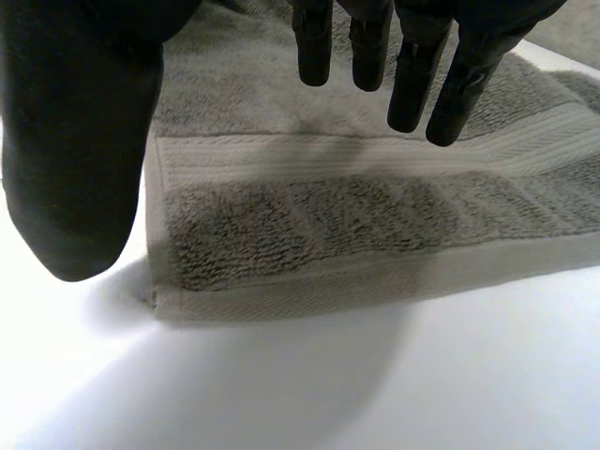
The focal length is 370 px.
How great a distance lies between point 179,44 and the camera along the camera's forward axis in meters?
0.229

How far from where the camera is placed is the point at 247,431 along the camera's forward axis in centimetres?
9.7

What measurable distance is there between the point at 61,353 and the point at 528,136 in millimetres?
258

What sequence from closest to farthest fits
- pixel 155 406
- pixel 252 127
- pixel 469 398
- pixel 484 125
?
pixel 155 406 < pixel 469 398 < pixel 252 127 < pixel 484 125

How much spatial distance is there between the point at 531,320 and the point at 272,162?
124 mm

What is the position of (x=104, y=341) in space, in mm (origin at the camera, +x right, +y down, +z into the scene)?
(-55, 34, 104)

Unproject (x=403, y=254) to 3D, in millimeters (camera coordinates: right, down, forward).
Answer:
(43, 13, 148)

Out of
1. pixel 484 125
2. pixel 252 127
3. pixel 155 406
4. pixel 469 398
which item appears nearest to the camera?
pixel 155 406

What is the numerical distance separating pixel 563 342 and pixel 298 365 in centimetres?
10.6

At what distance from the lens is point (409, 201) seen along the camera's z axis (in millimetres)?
169

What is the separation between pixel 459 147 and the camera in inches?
8.51

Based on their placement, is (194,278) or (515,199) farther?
(515,199)

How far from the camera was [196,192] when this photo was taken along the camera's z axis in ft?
0.479

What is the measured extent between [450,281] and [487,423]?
50mm

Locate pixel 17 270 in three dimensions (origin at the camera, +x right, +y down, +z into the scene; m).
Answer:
(-0.086, 0.015, 0.112)

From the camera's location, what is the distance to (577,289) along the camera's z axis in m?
0.161

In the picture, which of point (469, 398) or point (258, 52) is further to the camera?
point (258, 52)

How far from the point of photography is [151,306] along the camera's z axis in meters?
0.114

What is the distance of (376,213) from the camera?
0.159m

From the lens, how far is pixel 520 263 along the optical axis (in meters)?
0.163

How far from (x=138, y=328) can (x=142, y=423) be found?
0.085 ft

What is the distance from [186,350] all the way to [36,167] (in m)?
0.064

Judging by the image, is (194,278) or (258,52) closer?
(194,278)
